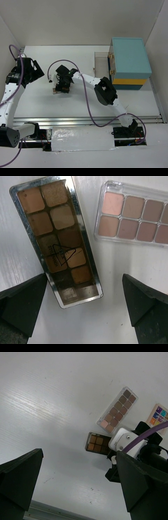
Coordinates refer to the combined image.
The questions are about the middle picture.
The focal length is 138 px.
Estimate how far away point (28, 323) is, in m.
0.11
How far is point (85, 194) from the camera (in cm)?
12.4
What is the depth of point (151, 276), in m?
0.17
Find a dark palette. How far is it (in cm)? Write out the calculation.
Location: (58, 243)
Edge pixels: (34, 248), (86, 234)
Size in pixels = √((86 - 34)² + (248 - 234)²) = 54 px
Real size ≈ 5.2 cm
Depth = focal length × real size / size in pixels = 138 × 5.2 / 54 = 13.3 cm
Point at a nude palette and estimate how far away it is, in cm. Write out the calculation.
Location: (145, 216)
Edge pixels: (145, 244), (153, 189)
Size in pixels = √((153 - 145)² + (244 - 189)²) = 56 px
Real size ≈ 5.4 cm
Depth = focal length × real size / size in pixels = 138 × 5.4 / 56 = 13.3 cm
